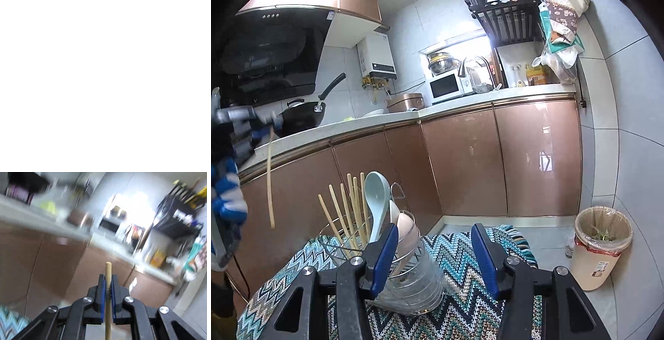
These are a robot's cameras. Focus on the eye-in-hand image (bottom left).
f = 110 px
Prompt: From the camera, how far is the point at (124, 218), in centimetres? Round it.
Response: 143

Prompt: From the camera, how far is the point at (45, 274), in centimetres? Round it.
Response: 54

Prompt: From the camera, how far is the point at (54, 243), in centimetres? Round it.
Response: 49

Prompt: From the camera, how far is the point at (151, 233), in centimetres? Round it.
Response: 142

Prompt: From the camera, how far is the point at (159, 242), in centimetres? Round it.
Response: 140

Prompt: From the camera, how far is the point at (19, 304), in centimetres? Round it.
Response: 38

